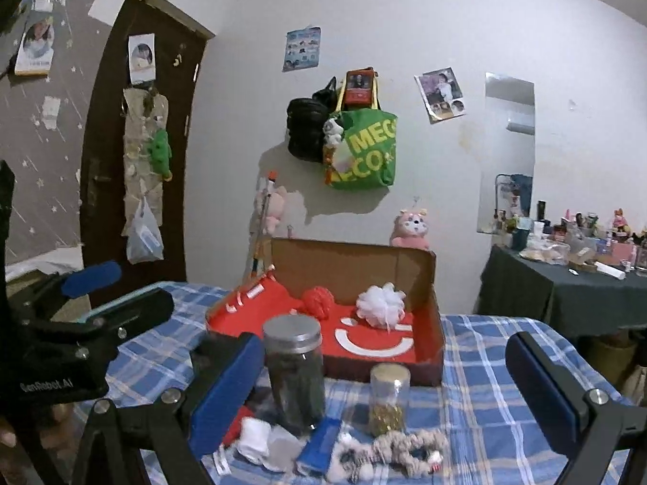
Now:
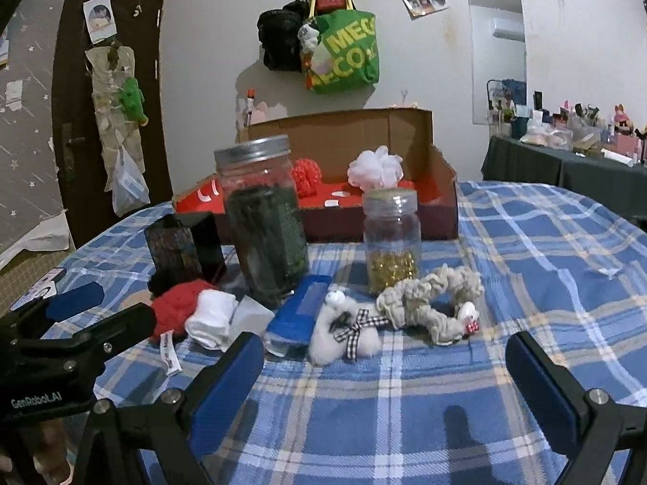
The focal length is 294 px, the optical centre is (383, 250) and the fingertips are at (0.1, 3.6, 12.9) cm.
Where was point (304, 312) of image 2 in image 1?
[324, 451]
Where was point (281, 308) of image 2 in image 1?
[307, 445]
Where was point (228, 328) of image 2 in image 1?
[268, 451]
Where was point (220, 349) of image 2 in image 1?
[262, 464]
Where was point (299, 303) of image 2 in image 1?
[320, 443]
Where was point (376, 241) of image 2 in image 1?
[376, 397]
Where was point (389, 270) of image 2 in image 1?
[384, 421]
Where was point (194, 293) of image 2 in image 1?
[239, 419]
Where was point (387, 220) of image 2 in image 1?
[386, 384]
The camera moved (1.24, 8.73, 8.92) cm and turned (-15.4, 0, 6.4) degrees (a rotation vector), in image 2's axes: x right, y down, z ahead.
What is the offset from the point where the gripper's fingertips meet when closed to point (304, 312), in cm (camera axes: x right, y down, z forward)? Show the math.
In image 1: (324, 451)
Lens distortion: too large to triangulate
Depth by eye ≈ 17.8 cm
Right of the camera ≈ -5.0 cm
Down from the camera ≈ 3.9 cm
From the fingertips = (right, down, depth) − fingertips = (-5.0, 3.9, 17.8) − (0.1, 3.6, 12.9) = (-5.1, 0.3, 4.9) cm
Is that point where the fingertips would close? no
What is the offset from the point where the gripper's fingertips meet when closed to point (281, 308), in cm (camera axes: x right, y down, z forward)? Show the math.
In image 1: (307, 445)
Lens distortion: too large to triangulate
Depth by eye ≈ 18.2 cm
Right of the camera ≈ -6.7 cm
Down from the camera ≈ 3.8 cm
From the fingertips = (right, down, depth) − fingertips = (-6.7, 3.8, 18.2) − (0.1, 3.6, 12.9) = (-6.8, 0.2, 5.3) cm
Is that point where the fingertips would close? no
